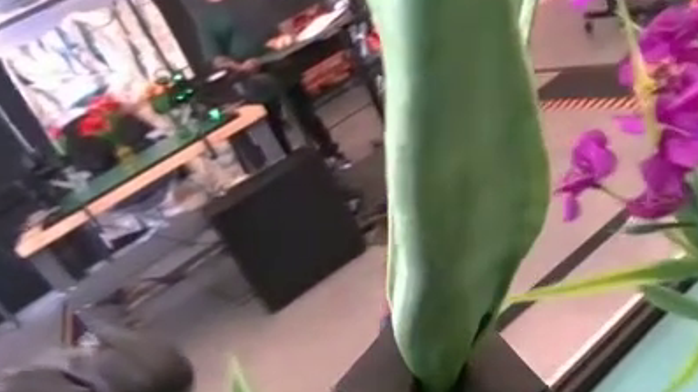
viewer distance to the point at 350,378 = 0.08m.
viewer distance to the point at 109,164 = 3.00m.
viewer distance to the point at 349,97 = 5.03m.
viewer distance to the point at 389,362 = 0.08m.
viewer distance to the point at 266,232 = 2.75m.
viewer distance to the point at 78,213 = 2.57m.
the point at 169,57 z distance from camera = 3.39m.
